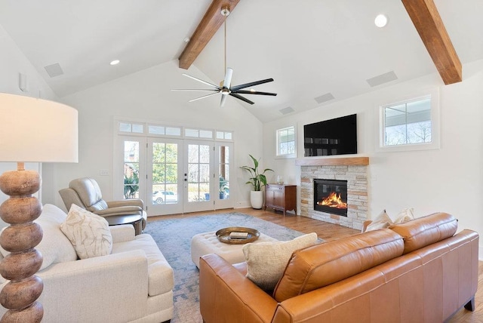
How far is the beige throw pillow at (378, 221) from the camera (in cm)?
205.5
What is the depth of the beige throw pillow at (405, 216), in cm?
199.2
